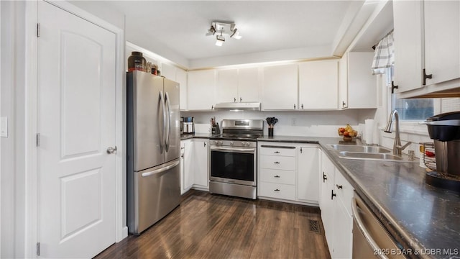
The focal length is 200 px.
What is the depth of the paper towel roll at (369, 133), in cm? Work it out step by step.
Opposite edges: (369, 119), (369, 144)
True span ~ 31.0 cm
Span in pixels = 144 - 119 = 25 px
Depth = focal length * true span / span in pixels = 200 * 31.0 / 25 = 248.0 cm
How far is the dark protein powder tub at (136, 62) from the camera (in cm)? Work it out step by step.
Opposite edges: (136, 51), (136, 70)
True span ~ 20.9 cm
Span in pixels = 70 - 51 = 19 px
Depth = focal length * true span / span in pixels = 200 * 20.9 / 19 = 220.0 cm
